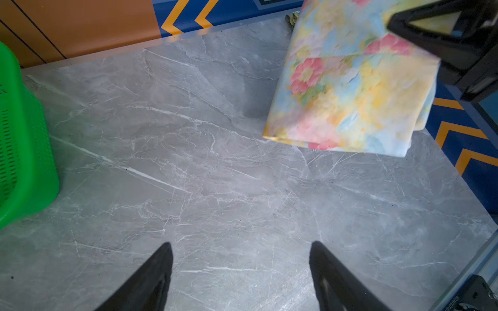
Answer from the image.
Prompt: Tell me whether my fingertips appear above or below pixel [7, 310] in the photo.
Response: above

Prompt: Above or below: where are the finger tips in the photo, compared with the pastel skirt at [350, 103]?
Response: below

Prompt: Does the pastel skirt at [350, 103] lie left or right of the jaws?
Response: right

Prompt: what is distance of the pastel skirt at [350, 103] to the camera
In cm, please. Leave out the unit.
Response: 20.7

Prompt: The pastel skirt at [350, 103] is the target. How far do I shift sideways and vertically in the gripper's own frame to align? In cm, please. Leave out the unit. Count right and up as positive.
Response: 12.8, 4.4

